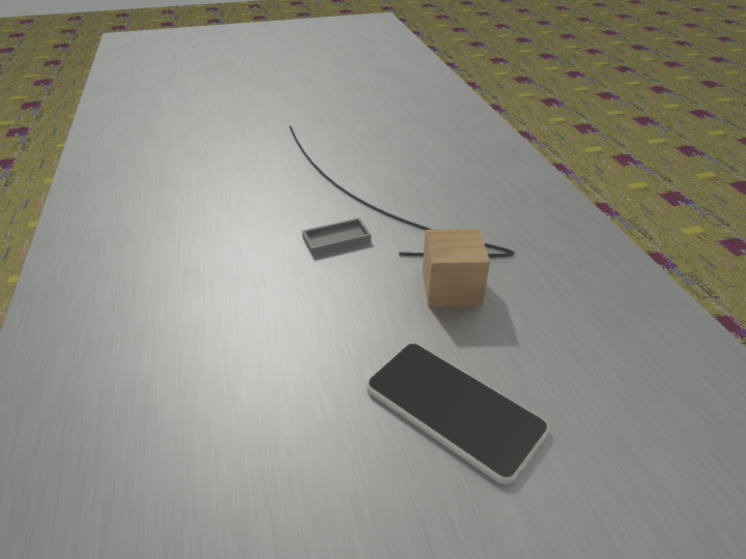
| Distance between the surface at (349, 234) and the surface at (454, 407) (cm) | 28.1 |
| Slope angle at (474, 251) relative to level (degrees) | 0 |
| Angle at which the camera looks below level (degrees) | 40 |
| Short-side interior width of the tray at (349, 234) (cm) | 3.3 |
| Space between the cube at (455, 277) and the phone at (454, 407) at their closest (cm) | 6.2 |
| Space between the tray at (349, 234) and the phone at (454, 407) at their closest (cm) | 17.6 |
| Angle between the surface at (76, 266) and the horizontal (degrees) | 0 |
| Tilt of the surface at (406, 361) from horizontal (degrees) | 0 |
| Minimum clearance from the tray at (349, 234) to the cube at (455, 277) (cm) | 8.1 |
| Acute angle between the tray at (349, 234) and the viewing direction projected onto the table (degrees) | 68 |
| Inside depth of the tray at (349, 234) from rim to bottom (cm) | 0.8 |
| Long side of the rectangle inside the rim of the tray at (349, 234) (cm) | 6.9 |
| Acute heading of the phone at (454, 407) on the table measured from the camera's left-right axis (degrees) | 41 |
